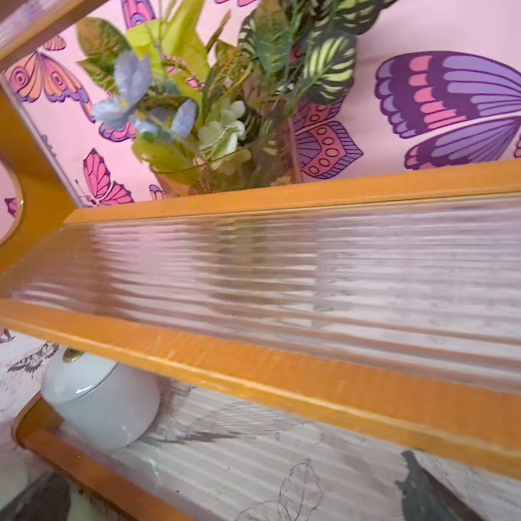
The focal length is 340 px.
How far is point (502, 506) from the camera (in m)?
0.200
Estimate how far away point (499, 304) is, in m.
0.122
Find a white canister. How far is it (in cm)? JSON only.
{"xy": [102, 394], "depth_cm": 26.8}
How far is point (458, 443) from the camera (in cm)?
8.9
